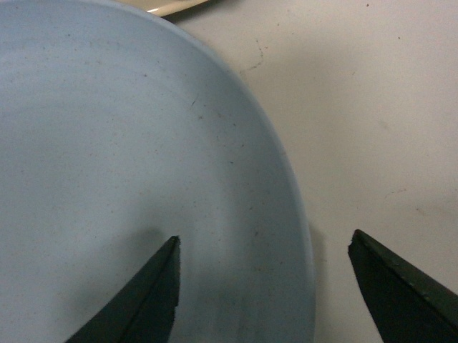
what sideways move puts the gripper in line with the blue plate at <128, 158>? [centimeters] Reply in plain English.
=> Measured left/right from the fingertips, the blue plate at <128, 158> sits 5.1 cm left.
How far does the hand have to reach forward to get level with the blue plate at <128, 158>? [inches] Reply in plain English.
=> Only counting the approach direction, the blue plate at <128, 158> is forward of the fingertip plane by 1.3 in.
